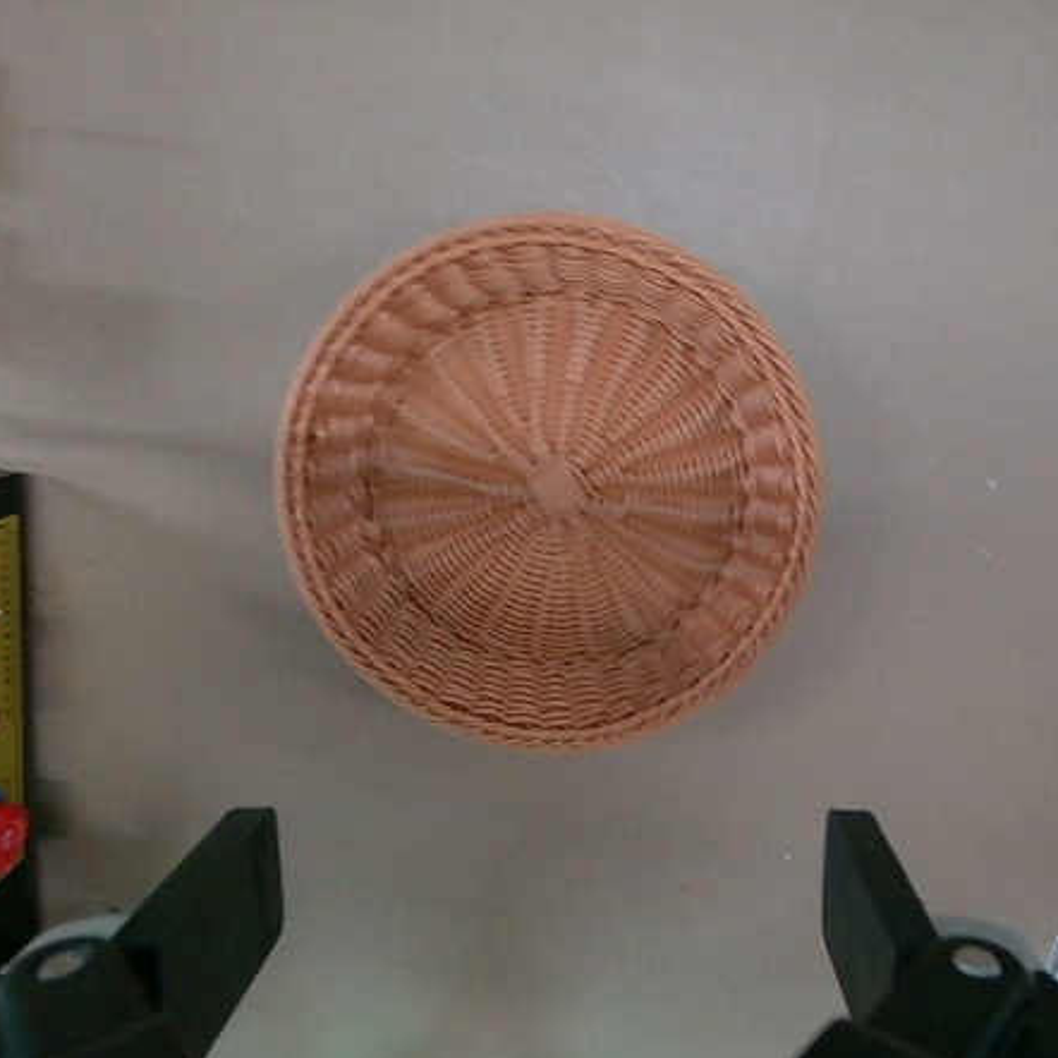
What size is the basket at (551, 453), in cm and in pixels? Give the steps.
Real span ≈ 29.0 cm
Edge pixels: (280, 514), (817, 451)
Apparent span = √((817 - 280)² + (514 - 451)²) = 541 px
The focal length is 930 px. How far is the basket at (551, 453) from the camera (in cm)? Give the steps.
Distance from the camera = focal length × real span / apparent span = 930 × 29.0 / 541 = 49.9 cm
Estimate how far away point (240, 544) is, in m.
0.560
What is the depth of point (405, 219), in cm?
51.8
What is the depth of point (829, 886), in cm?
14.2
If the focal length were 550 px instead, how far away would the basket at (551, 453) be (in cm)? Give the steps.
Distance from the camera = focal length × real span / apparent span = 550 × 29.0 / 541 = 29.5 cm
